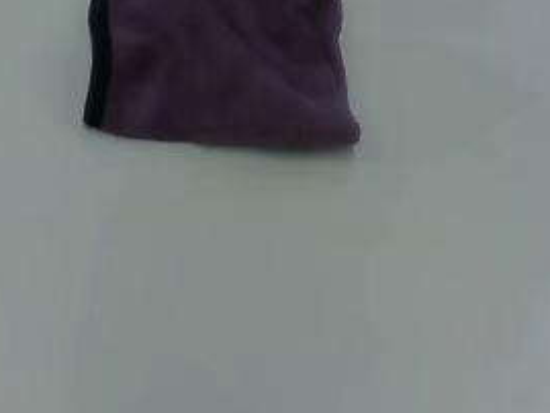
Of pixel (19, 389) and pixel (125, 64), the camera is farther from pixel (125, 64).
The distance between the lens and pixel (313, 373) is 52.4 cm.
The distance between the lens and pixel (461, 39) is 63.9 cm.
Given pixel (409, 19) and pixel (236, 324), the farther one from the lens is pixel (409, 19).
